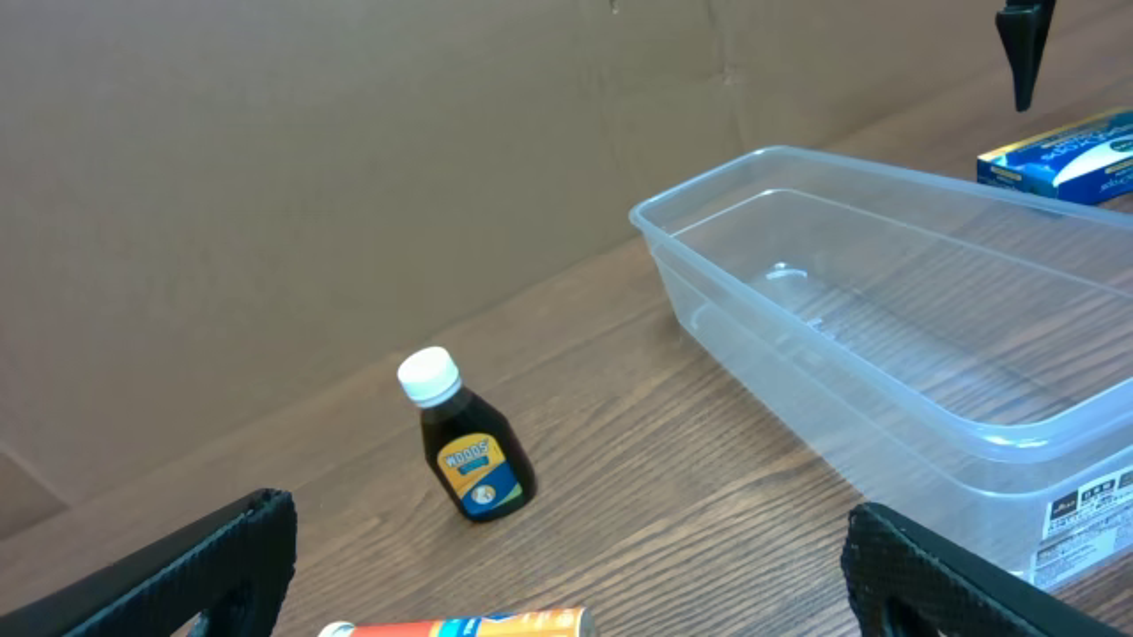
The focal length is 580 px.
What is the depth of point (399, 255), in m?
0.58
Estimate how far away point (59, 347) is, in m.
0.52
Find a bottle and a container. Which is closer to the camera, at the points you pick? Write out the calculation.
Bottle: pixel (478, 460), depth ≈ 32.6 cm
Container: pixel (903, 298), depth ≈ 37.1 cm
Comparison: 32.6 < 37.1
Closer: bottle
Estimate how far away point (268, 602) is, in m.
0.09
